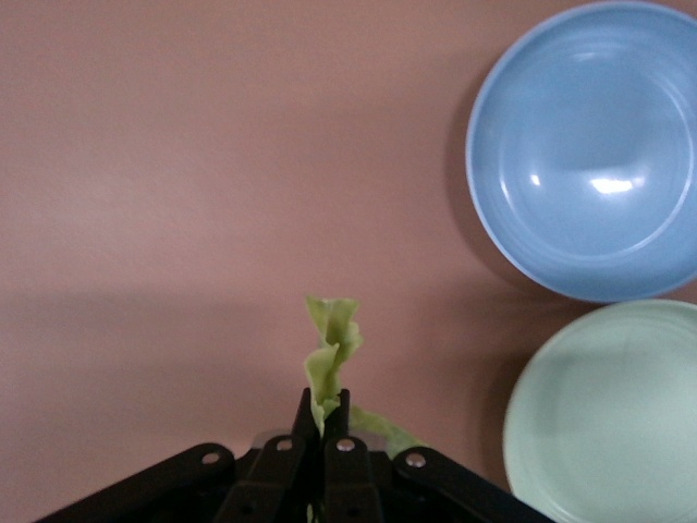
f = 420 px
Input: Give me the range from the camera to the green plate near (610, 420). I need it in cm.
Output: The photo places the green plate near (610, 420) at a depth of 30.2 centimeters.
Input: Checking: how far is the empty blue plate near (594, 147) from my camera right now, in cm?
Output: The empty blue plate near (594, 147) is at a depth of 29.3 centimeters.
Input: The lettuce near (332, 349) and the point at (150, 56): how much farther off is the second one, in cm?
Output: Depth-wise, the point at (150, 56) exceeds the lettuce near (332, 349) by 16.2 centimeters.
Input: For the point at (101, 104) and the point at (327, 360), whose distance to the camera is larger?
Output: In this photo, of the point at (101, 104) and the point at (327, 360), the more distant one is the point at (101, 104).
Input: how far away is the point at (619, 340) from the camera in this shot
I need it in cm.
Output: The z-distance from the camera to the point at (619, 340) is 29.5 centimeters.
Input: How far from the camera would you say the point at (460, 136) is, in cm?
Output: The point at (460, 136) has a depth from the camera of 30.3 centimeters.
